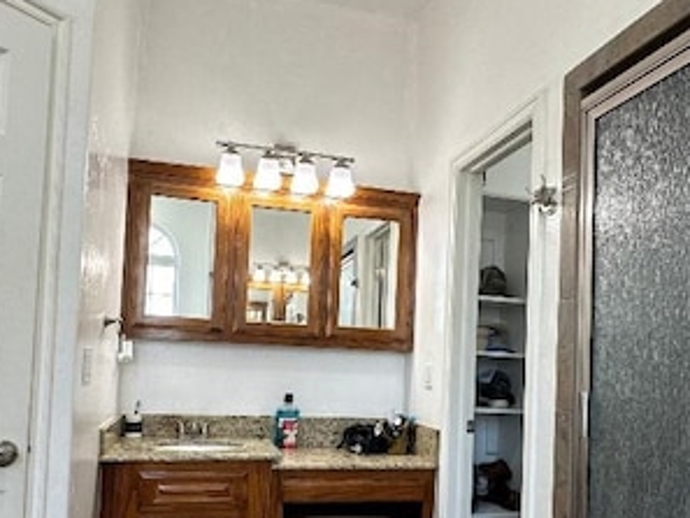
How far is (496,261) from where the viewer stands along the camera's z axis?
11.3 ft

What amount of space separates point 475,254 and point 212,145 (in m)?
1.42

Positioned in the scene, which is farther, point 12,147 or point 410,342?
point 410,342

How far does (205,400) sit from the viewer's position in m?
2.93

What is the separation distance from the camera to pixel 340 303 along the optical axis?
9.95 feet

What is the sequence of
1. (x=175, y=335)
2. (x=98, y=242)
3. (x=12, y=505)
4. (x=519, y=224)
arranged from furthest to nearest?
(x=519, y=224)
(x=175, y=335)
(x=98, y=242)
(x=12, y=505)

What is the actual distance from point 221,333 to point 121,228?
64 cm

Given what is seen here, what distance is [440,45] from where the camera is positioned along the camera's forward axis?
3087mm

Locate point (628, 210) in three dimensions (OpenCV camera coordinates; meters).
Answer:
(0.75, -0.12, 1.60)

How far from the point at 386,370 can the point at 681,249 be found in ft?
6.29

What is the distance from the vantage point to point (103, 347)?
2297mm

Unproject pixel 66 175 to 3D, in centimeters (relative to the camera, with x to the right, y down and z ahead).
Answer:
(-76, -21, 173)

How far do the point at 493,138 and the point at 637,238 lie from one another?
0.93 metres

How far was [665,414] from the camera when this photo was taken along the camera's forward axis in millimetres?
1372

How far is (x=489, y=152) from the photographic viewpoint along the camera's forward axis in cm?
245

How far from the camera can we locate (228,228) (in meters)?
2.97

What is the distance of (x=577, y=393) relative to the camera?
65.3 inches

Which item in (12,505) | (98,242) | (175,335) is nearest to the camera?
(12,505)

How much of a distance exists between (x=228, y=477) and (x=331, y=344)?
0.90 m

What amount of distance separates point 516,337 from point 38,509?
2515 millimetres

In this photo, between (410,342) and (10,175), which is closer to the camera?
(10,175)

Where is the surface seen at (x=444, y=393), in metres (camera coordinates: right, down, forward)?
(0.44, 0.61, 2.58)
